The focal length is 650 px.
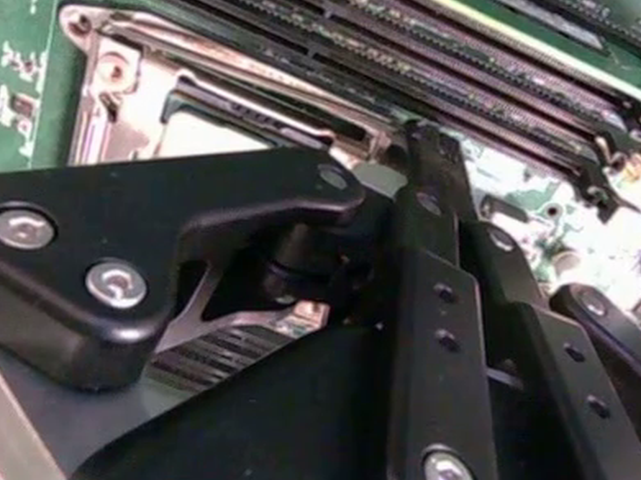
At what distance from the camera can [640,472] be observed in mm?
74

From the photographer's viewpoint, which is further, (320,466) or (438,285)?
(438,285)

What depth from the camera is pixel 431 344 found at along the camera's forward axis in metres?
0.081

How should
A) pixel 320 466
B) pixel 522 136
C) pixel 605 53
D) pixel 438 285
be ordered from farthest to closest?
pixel 522 136 > pixel 605 53 > pixel 438 285 > pixel 320 466

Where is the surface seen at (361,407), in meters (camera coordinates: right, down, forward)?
(0.005, 0.020, 0.078)

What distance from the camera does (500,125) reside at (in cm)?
14.9

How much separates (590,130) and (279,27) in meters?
0.075

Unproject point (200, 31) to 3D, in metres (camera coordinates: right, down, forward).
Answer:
(-0.028, -0.049, 0.151)

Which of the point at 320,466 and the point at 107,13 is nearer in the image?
the point at 320,466

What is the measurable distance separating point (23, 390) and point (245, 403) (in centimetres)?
2.3

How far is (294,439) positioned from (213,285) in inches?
1.55

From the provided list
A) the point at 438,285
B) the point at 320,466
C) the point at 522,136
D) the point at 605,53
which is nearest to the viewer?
the point at 320,466

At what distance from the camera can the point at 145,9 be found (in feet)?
0.498

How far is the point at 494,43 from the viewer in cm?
13.7

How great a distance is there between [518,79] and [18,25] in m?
0.121

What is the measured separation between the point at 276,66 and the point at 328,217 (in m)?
0.060

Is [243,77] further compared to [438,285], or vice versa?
[243,77]

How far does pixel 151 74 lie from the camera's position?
15.4 centimetres

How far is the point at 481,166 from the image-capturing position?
16.0cm

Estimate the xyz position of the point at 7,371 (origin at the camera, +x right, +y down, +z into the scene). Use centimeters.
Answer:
(-3.3, 1.4, 7.3)

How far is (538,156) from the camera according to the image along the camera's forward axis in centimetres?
15.2

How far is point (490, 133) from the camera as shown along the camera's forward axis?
15.2 cm
